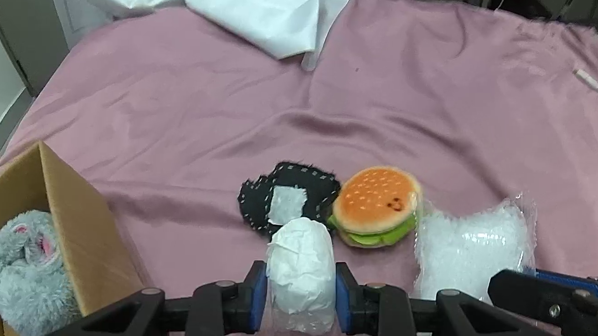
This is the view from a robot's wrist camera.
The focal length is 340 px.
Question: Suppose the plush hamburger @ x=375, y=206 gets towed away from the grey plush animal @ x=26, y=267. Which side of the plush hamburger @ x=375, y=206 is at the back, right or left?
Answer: left

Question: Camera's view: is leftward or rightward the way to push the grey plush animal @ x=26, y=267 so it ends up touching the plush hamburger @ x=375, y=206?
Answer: rightward

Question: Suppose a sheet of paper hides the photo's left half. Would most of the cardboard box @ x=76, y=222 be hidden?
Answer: yes

